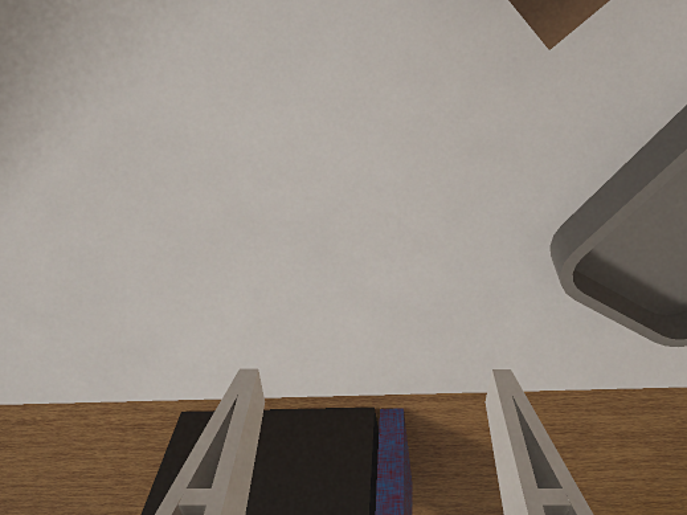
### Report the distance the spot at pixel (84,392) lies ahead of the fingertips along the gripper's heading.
around 4.4 in

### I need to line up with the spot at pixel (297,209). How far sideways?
left by 1.3 in

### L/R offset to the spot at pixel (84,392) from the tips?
left by 6.4 in

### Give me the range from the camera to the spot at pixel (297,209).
around 8.2 in

